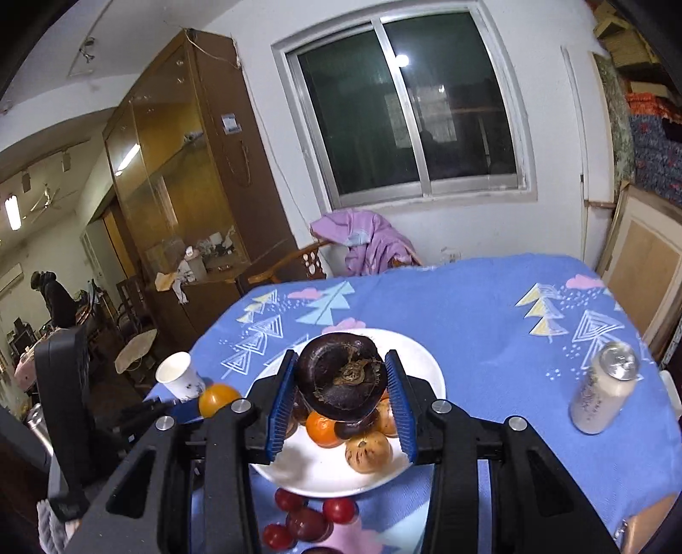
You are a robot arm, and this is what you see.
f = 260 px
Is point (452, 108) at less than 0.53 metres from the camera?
No
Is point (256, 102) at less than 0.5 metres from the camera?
No
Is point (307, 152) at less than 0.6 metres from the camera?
No
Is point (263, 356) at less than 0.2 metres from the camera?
No
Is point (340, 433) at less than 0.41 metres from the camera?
Yes
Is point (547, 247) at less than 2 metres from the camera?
Yes
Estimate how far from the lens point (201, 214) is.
1.281 metres
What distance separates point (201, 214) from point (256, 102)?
0.726 metres
